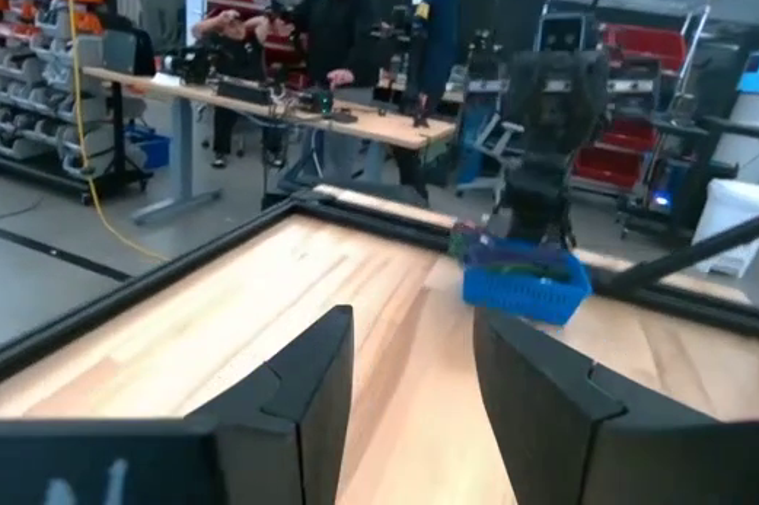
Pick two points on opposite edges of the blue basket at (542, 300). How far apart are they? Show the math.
True size ≈ 14.3 cm
Edge pixels: (467, 302), (590, 286)
Apparent size = √((590 − 467)² + (302 − 286)²) = 124 px
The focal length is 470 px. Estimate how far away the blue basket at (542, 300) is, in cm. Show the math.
Distance = focal length × true size ÷ apparent size = 470 × 14.3 ÷ 124 = 54.2 cm
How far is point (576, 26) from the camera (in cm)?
48.0
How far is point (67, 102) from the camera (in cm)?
248.4
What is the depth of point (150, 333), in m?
0.432
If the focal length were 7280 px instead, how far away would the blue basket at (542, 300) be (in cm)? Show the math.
Distance = focal length × true size ÷ apparent size = 7280 × 14.3 ÷ 124 = 839.5 cm
